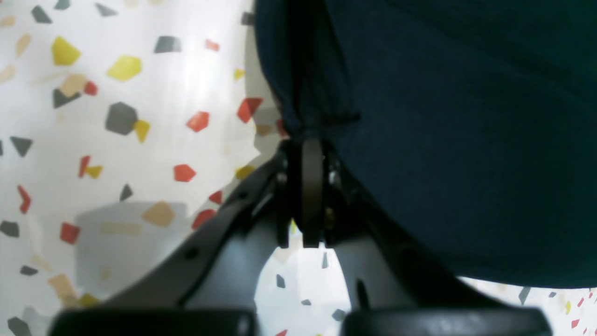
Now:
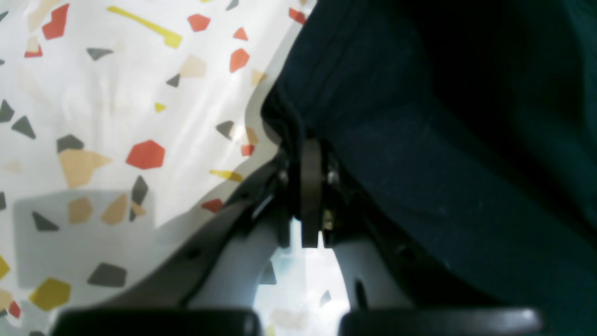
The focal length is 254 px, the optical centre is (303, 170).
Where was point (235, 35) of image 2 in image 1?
out of view
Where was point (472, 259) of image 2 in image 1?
[479, 16]
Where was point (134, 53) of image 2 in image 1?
out of view
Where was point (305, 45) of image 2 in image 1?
out of view
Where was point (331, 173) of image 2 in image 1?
on the gripper
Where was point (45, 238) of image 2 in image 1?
[110, 20]
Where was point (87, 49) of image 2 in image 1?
out of view
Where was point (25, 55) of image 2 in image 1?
out of view
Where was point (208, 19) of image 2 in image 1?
out of view
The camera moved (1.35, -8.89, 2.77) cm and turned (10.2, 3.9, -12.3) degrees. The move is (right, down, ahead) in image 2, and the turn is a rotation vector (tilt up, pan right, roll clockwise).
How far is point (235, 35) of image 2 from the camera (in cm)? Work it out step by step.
In image 1: out of view, so can't triangulate
Depth by eye ≈ 11.5 cm
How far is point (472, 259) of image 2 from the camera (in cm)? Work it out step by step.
In image 1: (479, 16)
Lens distortion: small
Corrected for the turn = (479, 16) rotated by (-10.2, -3.9, 12.3) degrees = (464, 111)
Parallax in y = 111 − 259 = -148 px
Pixels from centre = 111 − 170 = -59 px
Depth = (focal length × move down − pixels from centre × move ahead) ÷ parallax = (254 × (-8.89) − (-59) × 2.77) ÷ (-148) = (-2258.06 − (-163.43)) ÷ (-148) = -2094.63 ÷ (-148) = 14.2 cm
